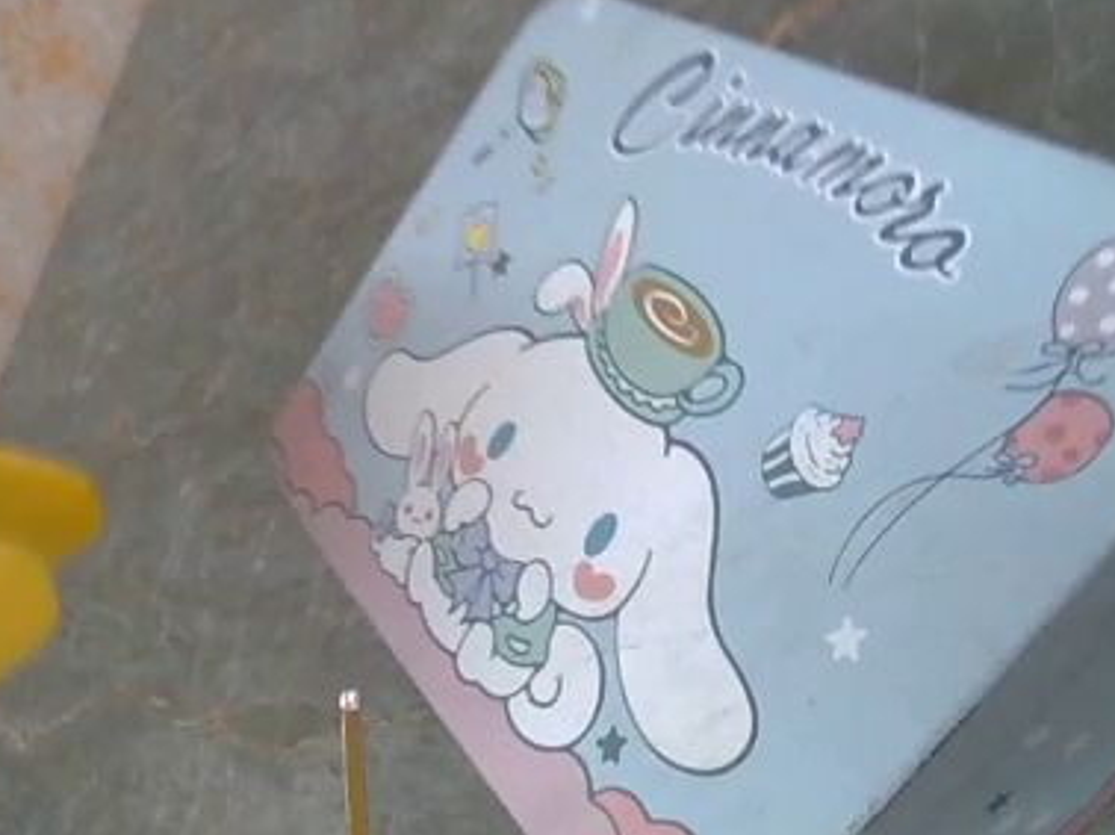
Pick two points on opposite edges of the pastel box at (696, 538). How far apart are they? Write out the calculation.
Actual span ≈ 12.8 cm
Endpoints: (479, 762), (1069, 154)
Span in the image = √((1069 − 479)² + (762 − 154)²) = 847 px
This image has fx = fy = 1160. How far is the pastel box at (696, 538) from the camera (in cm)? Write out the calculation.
Distance from the camera = focal length × actual span ÷ span in the image = 1160 × 12.8 ÷ 847 = 17.5 cm
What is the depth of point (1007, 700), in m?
0.151
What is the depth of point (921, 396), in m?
0.162
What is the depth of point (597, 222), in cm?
21.8
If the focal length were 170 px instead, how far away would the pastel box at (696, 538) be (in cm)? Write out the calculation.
Distance from the camera = focal length × actual span ÷ span in the image = 170 × 12.8 ÷ 847 = 2.6 cm
